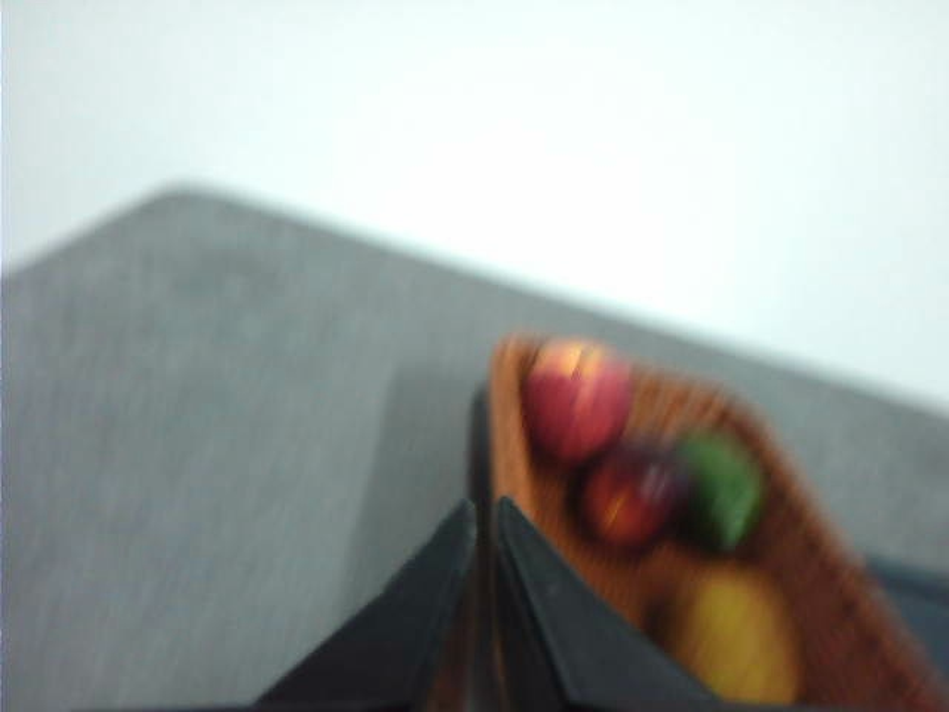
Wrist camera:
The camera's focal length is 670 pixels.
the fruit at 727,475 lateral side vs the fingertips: right
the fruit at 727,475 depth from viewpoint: 388 millimeters
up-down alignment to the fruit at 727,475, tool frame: 129 millimeters down
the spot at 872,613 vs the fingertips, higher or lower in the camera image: lower
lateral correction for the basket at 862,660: right
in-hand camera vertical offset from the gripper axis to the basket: 166 millimeters down
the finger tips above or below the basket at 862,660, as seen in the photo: above
